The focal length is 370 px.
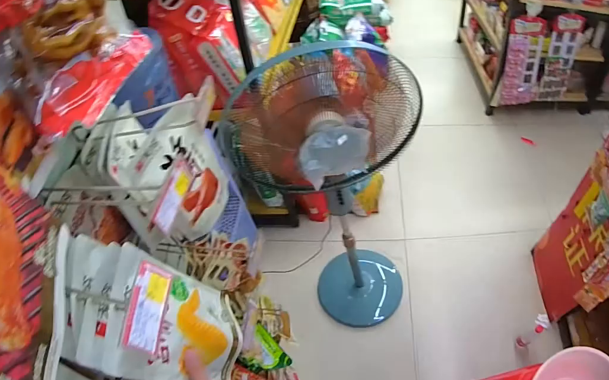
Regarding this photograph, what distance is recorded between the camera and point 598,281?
2.932 ft

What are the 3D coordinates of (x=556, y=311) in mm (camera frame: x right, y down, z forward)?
(1069, 584, 1272)

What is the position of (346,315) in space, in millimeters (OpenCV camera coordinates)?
(158, 534, 1482)

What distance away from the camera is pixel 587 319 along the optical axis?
113.6 cm

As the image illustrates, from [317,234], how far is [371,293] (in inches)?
14.51

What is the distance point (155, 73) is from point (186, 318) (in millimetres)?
638

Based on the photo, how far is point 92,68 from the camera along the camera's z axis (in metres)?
0.37

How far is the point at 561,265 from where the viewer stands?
1245 millimetres

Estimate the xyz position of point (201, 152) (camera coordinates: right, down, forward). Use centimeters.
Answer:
(-19.8, -6.6, 67.6)

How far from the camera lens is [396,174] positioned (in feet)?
6.50

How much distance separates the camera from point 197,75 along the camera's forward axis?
1146mm

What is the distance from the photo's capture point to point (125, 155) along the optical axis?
583 mm

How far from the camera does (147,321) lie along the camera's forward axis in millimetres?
330

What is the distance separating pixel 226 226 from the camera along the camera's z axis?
1383mm

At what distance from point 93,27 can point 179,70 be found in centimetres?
84.3
